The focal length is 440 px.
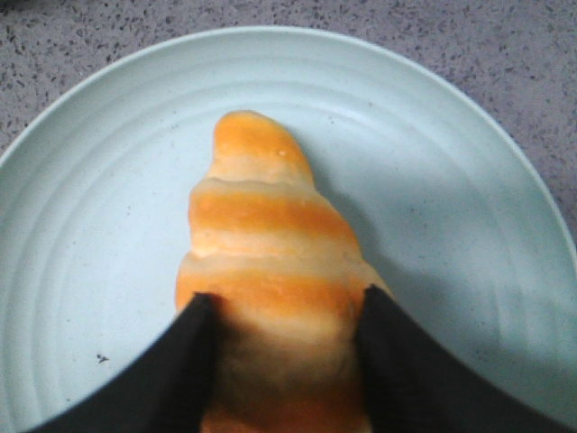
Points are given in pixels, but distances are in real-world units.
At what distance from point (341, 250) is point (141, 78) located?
9.5 cm

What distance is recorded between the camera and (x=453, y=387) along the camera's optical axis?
0.239 ft

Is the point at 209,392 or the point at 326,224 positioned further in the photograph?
the point at 326,224

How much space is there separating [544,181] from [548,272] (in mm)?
46

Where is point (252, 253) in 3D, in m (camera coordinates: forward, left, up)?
(0.112, 0.010, -0.012)

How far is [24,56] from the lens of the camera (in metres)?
0.179

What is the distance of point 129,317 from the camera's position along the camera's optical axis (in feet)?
0.511

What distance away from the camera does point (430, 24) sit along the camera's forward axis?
18.8cm

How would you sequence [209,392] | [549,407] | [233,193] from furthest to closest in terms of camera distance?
[549,407]
[233,193]
[209,392]

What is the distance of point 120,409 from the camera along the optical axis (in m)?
0.067

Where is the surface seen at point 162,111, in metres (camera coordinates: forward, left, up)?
(0.165, 0.048, 0.035)

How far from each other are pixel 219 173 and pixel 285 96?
50 millimetres

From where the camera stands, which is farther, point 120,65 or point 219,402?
point 120,65

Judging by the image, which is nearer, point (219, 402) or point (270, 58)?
point (219, 402)

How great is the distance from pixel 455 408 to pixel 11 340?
0.463ft

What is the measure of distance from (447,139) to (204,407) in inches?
4.54

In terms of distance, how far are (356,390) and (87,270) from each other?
10.4 centimetres

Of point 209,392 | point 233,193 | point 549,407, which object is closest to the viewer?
point 209,392

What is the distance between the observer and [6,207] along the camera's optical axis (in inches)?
5.67

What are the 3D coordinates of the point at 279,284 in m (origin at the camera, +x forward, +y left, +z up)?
(0.104, 0.003, -0.018)

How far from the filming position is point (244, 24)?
18.5 centimetres

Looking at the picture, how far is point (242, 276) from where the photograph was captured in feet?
0.351

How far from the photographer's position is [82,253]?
0.517ft
